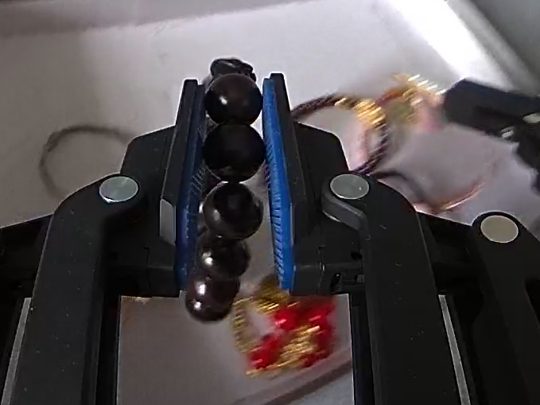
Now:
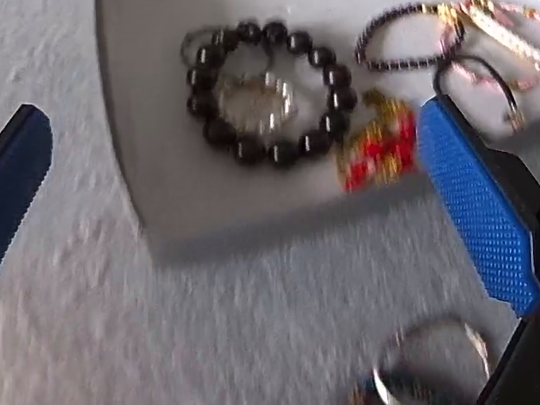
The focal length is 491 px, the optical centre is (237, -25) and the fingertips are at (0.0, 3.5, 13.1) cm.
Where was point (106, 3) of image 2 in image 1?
out of view
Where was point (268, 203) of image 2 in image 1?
[151, 383]
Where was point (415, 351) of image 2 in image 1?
out of view
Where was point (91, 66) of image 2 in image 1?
out of view
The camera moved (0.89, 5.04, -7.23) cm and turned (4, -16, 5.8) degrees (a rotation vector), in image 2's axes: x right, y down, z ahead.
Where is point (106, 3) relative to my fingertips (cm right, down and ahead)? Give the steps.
In image 1: out of view, so can't triangulate
Depth ~ 25.2 cm
Right of the camera ~ -6.9 cm
Down from the camera ~ 1.5 cm
Offset = (right, down, depth) - fingertips = (-6.9, 1.5, 25.2) - (0.0, 3.5, 13.1) = (-6.9, -2.0, 12.1) cm
Between the fingers? no
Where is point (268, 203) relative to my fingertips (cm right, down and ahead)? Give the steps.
In image 1: (151, 383)
Lens distortion: too large to triangulate
Depth ~ 18.4 cm
Right of the camera ~ 1.3 cm
Down from the camera ~ 9.3 cm
Offset = (right, down, depth) - fingertips = (1.3, 9.3, 18.4) - (0.0, 3.5, 13.1) = (1.3, 5.8, 5.3) cm
Between the fingers? no
